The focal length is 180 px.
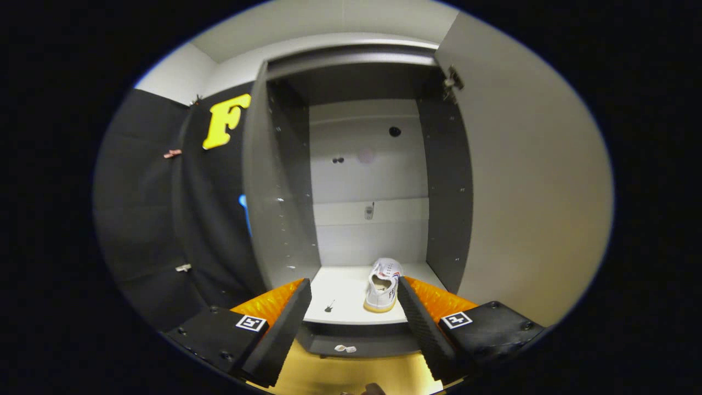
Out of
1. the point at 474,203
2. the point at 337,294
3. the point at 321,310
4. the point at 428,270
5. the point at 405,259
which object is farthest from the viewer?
the point at 405,259

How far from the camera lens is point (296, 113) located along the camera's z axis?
39.8cm

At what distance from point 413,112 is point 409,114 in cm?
1.7

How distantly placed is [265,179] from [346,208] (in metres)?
0.292

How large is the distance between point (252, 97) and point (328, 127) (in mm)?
308

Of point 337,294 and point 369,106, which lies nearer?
point 337,294

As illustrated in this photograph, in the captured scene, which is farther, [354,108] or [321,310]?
[354,108]

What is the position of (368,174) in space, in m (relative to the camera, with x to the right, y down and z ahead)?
(0.038, -0.103, 0.519)

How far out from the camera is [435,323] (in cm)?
7.2

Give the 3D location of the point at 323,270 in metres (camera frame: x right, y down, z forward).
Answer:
(-0.101, 0.234, 0.521)

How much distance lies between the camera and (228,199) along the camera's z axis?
0.626 metres

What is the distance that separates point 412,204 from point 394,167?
139mm

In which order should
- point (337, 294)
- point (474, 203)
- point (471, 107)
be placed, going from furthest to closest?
point (337, 294), point (474, 203), point (471, 107)

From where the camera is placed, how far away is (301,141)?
44.8 cm

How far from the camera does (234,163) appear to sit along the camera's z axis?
615 millimetres

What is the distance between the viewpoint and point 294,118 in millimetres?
388

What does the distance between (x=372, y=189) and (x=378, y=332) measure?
503mm

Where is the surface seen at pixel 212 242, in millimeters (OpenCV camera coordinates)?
(-664, 199, 621)

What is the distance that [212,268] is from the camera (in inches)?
24.52

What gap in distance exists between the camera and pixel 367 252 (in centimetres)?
54.8

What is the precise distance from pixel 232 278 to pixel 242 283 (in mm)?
59

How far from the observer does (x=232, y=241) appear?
25.08 inches
